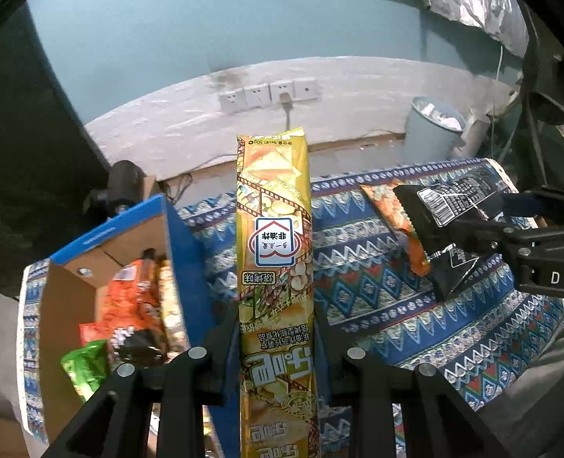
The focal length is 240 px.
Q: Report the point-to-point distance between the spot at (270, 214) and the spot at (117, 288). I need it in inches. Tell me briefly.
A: That's roughly 9.5 in.
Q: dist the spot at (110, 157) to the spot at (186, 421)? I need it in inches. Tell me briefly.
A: 39.8 in or so.
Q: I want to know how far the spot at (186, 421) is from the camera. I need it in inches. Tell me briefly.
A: The spot at (186, 421) sits about 1.7 in away.
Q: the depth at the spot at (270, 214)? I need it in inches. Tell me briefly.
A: Somewhere near 4.6 in.
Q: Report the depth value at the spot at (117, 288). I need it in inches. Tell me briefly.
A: About 9.3 in.
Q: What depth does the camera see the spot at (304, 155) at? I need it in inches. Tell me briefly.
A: Somewhere near 5.1 in.
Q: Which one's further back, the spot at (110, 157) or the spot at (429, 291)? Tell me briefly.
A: Looks like the spot at (110, 157).
